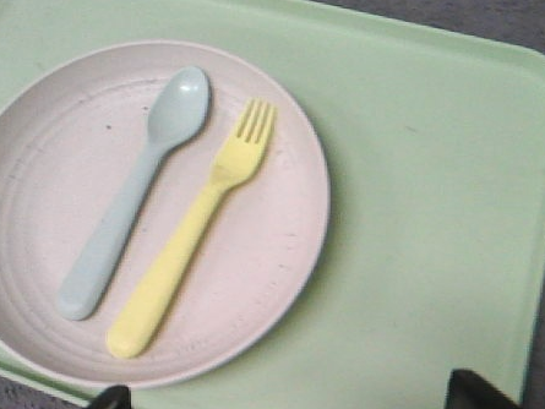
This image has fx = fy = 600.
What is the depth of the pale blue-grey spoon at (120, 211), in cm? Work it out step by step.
Physical size ~ 15.7 cm
Edges: (62, 311), (203, 71)
Apparent size = sqrt((203 - 62)**2 + (311 - 71)**2) = 278 px
Distance from the camera = focal length * physical size / apparent size = 600 * 15.7 / 278 = 33.9 cm
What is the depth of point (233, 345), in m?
0.285
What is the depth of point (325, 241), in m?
0.328
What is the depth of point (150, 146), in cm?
34.5
